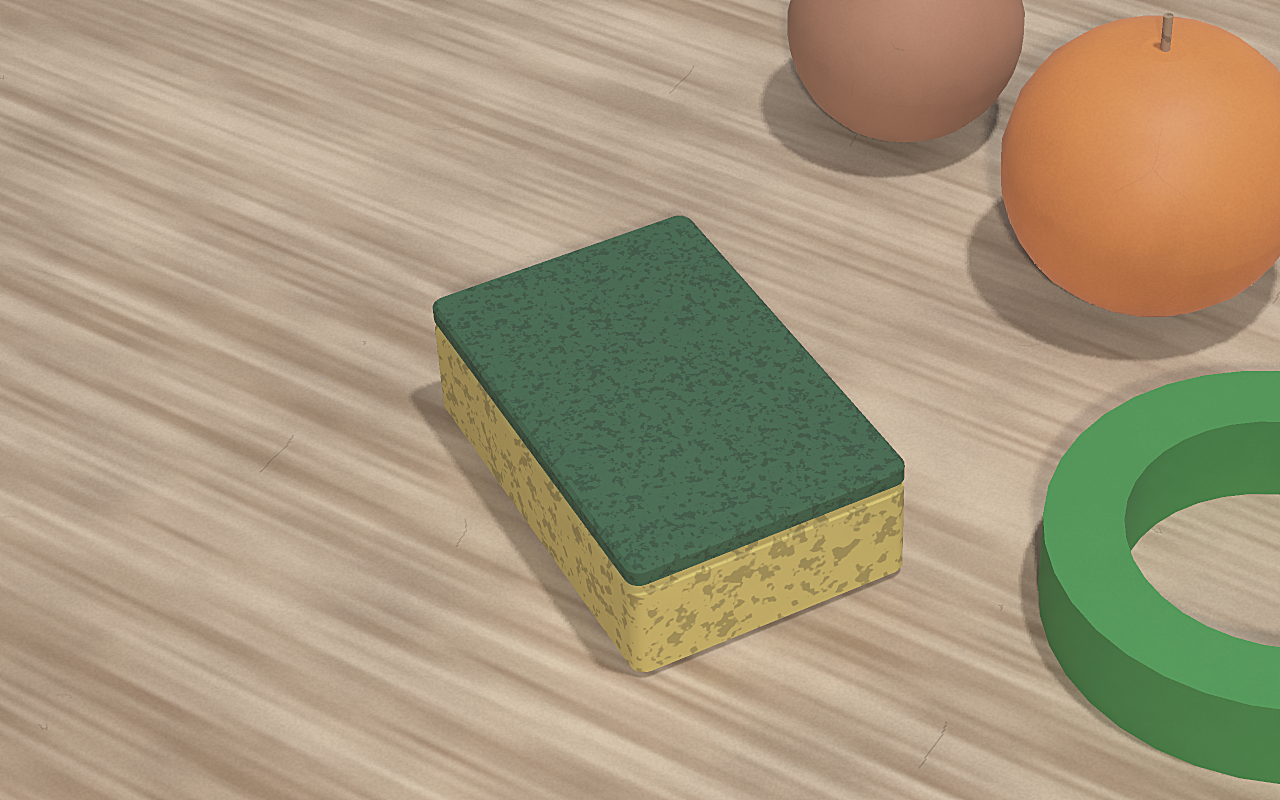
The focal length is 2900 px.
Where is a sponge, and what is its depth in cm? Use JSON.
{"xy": [669, 440], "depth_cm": 68.7}
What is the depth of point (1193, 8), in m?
0.876
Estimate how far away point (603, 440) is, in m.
0.688
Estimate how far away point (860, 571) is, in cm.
69.1
